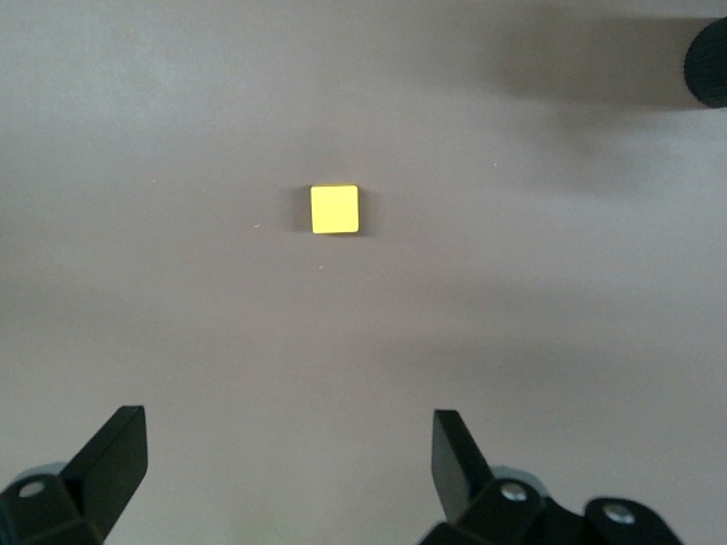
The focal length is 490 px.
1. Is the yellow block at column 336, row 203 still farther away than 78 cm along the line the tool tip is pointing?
no
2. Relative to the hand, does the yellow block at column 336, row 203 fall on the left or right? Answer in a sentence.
Horizontally, the yellow block at column 336, row 203 is offset from the gripper to the right.
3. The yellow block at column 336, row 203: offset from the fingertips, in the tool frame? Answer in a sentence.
The fingertips will meet the yellow block at column 336, row 203 after a gripper-frame move of 2.5 cm to the right, 6.1 cm up and 36.8 cm forward.
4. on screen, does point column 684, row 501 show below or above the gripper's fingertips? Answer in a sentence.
In the picture, point column 684, row 501 is below the gripper's fingertips.
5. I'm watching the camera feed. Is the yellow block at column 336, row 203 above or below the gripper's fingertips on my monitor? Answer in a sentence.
In the photo, the yellow block at column 336, row 203 is above the gripper's fingertips.
